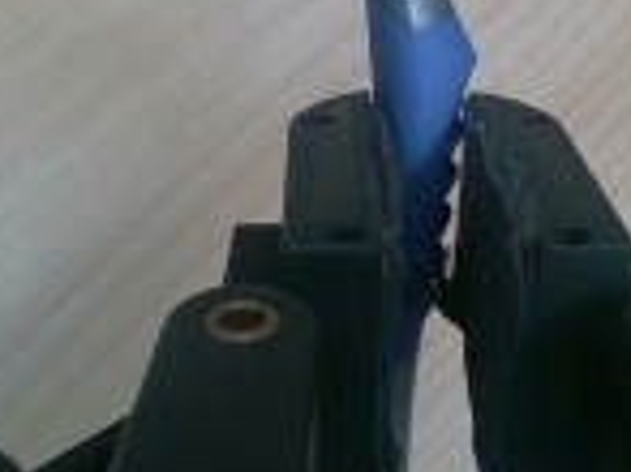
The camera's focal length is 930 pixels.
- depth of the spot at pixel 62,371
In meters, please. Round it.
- I'd say 0.20 meters.
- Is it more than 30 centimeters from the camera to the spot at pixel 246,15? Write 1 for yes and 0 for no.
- 0
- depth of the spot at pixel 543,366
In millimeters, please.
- Estimated at 81 millimeters.
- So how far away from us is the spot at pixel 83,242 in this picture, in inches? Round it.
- Maybe 8 inches.
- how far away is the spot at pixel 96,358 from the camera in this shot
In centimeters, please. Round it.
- It's 20 centimeters away.
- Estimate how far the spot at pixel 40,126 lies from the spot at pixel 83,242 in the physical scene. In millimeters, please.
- About 29 millimeters, straight-line.
